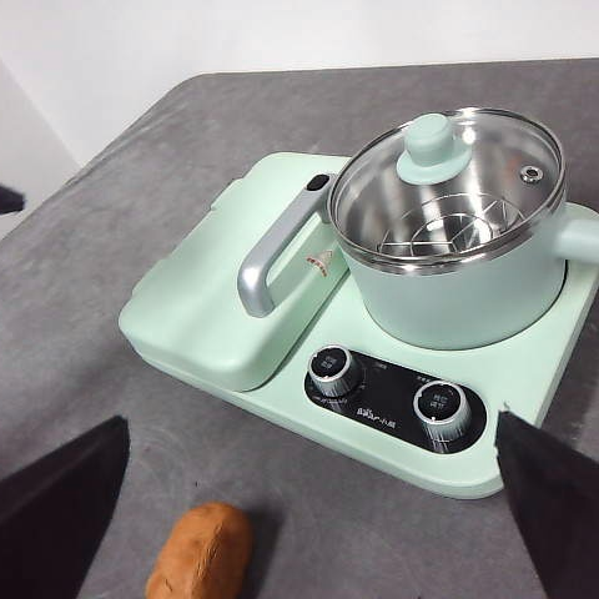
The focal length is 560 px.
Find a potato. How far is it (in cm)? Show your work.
Pixel: (200, 549)
Opposite edges: (161, 550), (251, 550)
Size in the image = 251 − 161 = 90 px
Physical size ≈ 6.0 cm
Distance from the camera = focal length × physical size / size in the image = 560 × 6.0 / 90 = 37.3 cm
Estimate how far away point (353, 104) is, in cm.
79.6
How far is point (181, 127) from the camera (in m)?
0.94
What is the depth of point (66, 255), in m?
0.78
